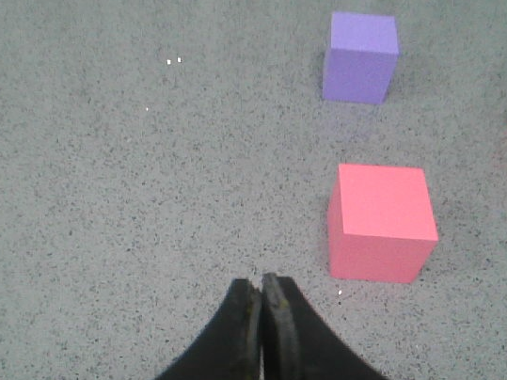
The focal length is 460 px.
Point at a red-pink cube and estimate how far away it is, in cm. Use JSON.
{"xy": [382, 222], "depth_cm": 29.8}
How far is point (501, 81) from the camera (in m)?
0.485
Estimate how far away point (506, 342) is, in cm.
31.4
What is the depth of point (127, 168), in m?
0.398
